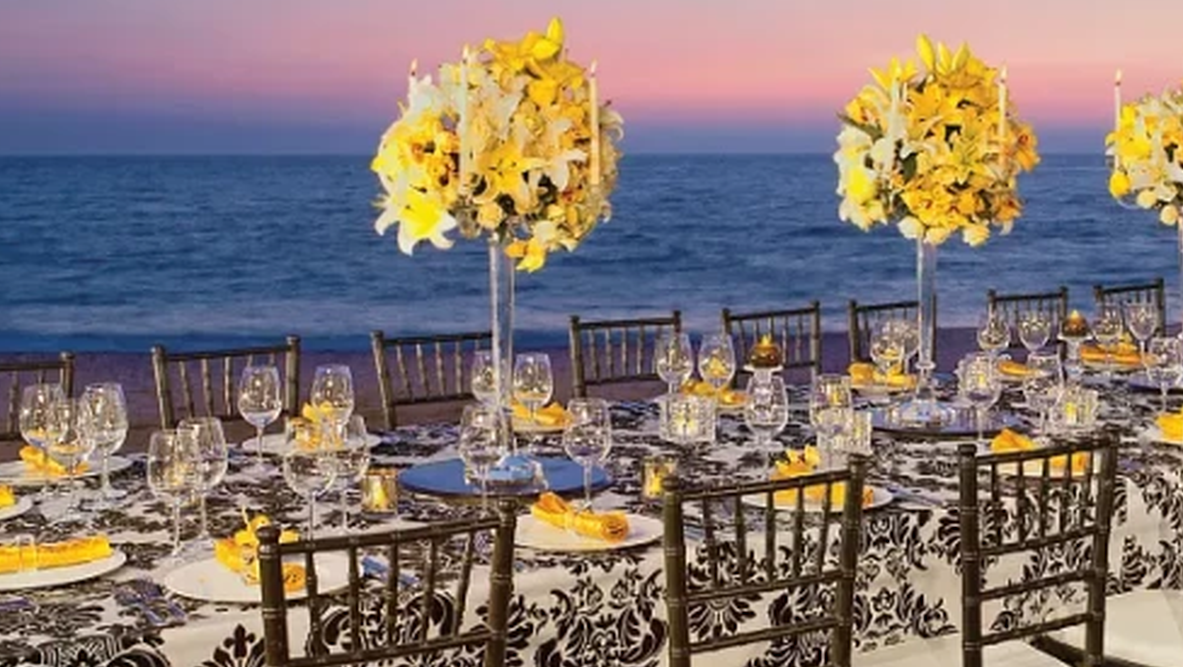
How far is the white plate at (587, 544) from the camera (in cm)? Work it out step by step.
Edge pixels: (516, 528), (661, 536)
Physical span ≈ 28.1 cm
Span in pixels = √((661 - 516)² + (536 - 528)²) = 145 px
Focal length ≈ 1750 px
Depth = focal length · physical span / span in pixels = 1750 · 28.1 / 145 = 339.1 cm
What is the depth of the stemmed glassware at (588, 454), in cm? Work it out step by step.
Edge pixels: (588, 398), (588, 503)
Physical span ≈ 22.0 cm
Span in pixels = 503 - 398 = 105 px
Depth = focal length · physical span / span in pixels = 1750 · 22.0 / 105 = 366.7 cm
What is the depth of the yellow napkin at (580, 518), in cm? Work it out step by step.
Edge pixels: (532, 506), (629, 531)
Physical span ≈ 19.4 cm
Span in pixels = √((629 - 532)² + (531 - 506)²) = 100 px
Depth = focal length · physical span / span in pixels = 1750 · 19.4 / 100 = 339.5 cm
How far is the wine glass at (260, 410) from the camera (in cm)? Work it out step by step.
Edge pixels: (260, 364), (260, 457)
Physical span ≈ 20.2 cm
Span in pixels = 457 - 364 = 93 px
Depth = focal length · physical span / span in pixels = 1750 · 20.2 / 93 = 380.1 cm
